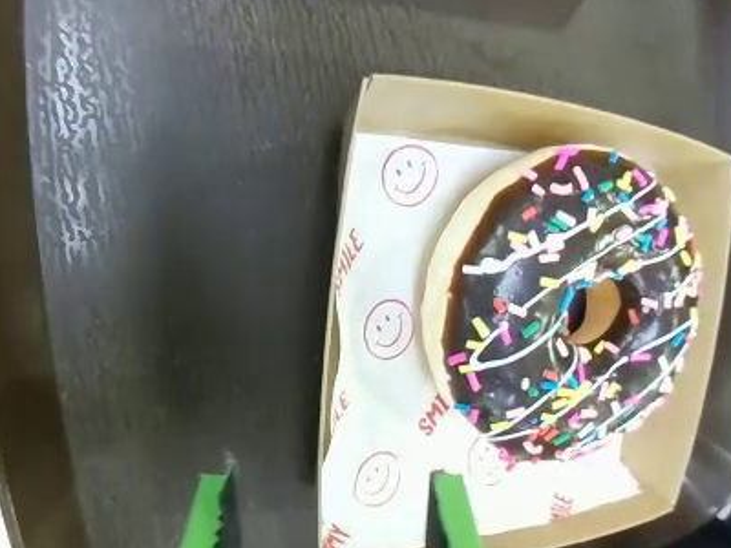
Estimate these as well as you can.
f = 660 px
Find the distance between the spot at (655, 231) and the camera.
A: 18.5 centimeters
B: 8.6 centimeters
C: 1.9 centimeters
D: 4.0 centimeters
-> A
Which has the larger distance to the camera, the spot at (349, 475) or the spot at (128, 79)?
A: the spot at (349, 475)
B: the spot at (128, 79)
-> A
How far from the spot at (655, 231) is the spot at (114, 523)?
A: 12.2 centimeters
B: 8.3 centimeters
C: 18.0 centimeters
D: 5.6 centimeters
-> C
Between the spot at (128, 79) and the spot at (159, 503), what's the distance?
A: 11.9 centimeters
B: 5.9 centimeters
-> A
